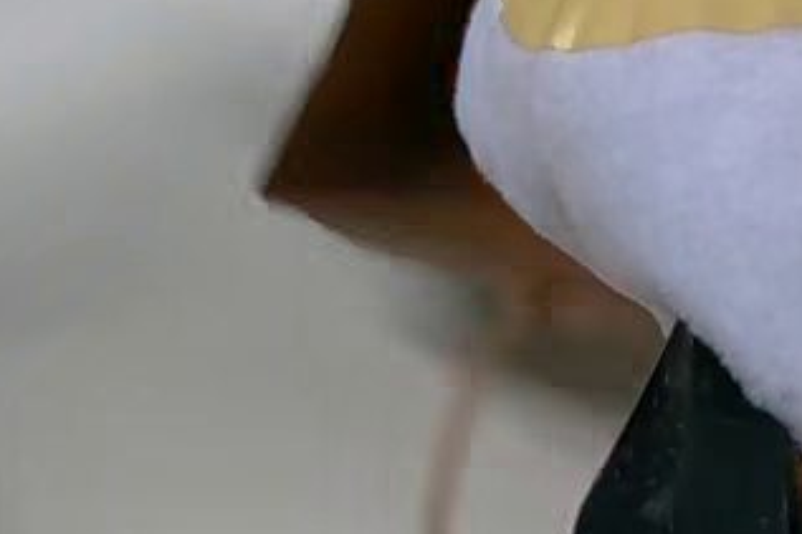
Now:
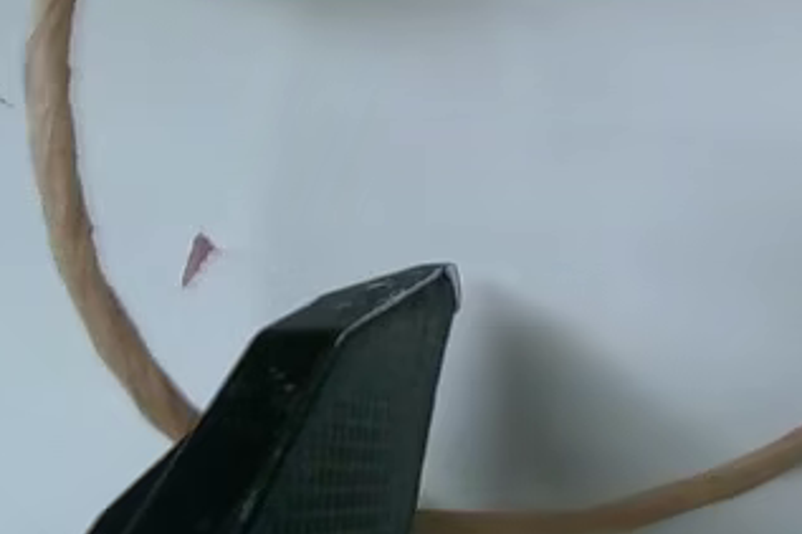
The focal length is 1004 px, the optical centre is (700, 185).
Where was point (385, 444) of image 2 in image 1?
on the gripper
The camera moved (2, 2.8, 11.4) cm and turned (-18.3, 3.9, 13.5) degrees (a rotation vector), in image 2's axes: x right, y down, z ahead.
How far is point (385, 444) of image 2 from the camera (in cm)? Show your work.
Same point in image 1: it moves with the camera, so can't triangulate
Depth ≈ 8.1 cm
